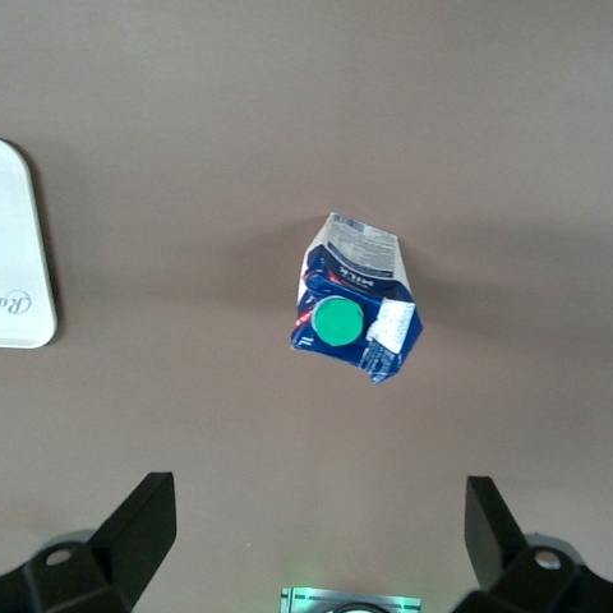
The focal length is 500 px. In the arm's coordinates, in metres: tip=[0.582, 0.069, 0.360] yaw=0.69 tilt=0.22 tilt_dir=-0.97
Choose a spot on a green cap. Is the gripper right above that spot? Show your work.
Green cap: at (336, 316)
Going straight down, the gripper lands at: (344, 314)
Error right in the image ≈ -0.005 m
Error up in the image ≈ -0.002 m
Image right, in the arm's axes = (cos(yaw), sin(yaw)) = (cos(0.69), sin(0.69)) = (0.771, 0.637)
Image up, in the arm's axes = (-sin(yaw), cos(yaw)) = (-0.637, 0.771)
Move = error right × image right + error up × image up = -0.005 × (0.771, 0.637) + (-0.002) × (-0.637, 0.771) = (-0.003, -0.005) m
Target = tip + move = (0.582, 0.069) + (-0.003, -0.005) = (0.579, 0.064) m
Distance to move = √((-0.003)² + (-0.005)²) = 0.006 m
Lined up (within 0.02 m)? 0.006 < 0.02, so yes
